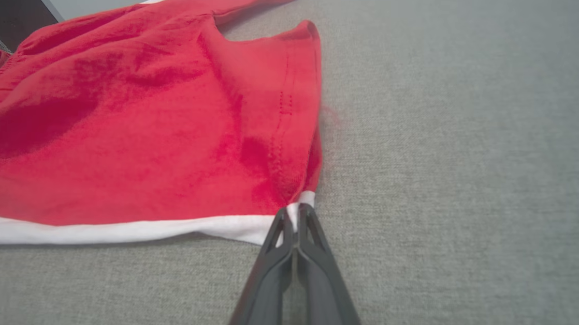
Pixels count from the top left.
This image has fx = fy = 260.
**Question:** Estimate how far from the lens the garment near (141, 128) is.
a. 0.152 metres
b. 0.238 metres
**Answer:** a

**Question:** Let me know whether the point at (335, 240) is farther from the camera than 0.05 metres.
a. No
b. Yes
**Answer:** b

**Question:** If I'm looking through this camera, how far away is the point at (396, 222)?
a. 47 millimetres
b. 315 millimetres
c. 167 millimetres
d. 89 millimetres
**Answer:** d

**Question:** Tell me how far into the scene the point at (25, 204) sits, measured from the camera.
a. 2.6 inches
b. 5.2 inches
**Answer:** b

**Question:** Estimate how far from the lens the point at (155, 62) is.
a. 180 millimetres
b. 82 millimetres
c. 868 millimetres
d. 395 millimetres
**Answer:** a

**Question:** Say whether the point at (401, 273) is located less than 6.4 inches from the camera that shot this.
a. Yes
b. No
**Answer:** a

